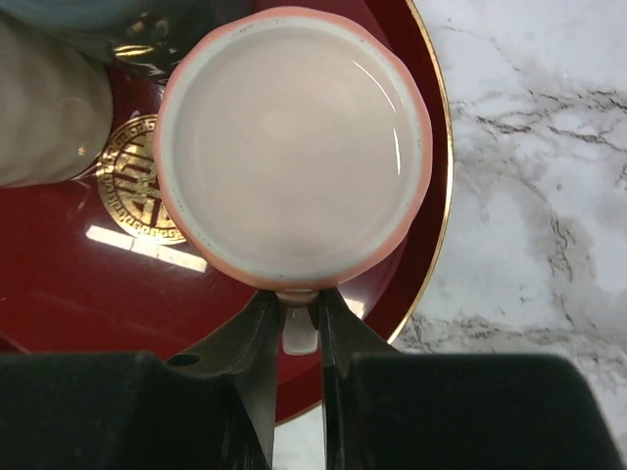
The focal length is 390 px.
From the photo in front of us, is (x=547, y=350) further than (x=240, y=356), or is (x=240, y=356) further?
(x=547, y=350)

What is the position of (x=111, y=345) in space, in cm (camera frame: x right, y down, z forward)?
(-12.5, 6.6, 23.2)

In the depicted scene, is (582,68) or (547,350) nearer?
(582,68)

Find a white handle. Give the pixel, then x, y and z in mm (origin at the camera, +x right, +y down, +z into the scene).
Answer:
[300,333], at (-5, 33, 133)

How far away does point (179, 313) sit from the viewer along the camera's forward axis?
0.23 metres

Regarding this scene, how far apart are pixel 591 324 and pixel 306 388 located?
0.594 ft

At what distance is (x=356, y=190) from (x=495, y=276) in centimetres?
16.0

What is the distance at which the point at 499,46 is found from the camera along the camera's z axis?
7.87 inches

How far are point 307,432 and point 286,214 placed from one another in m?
0.20

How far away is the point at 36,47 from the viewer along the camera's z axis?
0.436ft

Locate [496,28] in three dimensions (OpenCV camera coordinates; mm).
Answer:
(94, -108, 198)

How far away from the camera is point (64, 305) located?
0.23 metres

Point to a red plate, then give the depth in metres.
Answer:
(88, 304), 0.226 metres

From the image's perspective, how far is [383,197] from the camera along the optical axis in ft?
0.35

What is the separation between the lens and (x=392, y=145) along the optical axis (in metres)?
0.10

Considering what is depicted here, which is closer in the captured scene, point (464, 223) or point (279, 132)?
point (279, 132)

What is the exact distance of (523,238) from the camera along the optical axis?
224 mm

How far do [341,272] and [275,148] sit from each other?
0.04 m

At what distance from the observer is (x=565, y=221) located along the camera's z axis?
0.727ft

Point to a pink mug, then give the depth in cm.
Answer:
(294,147), 10.4 cm
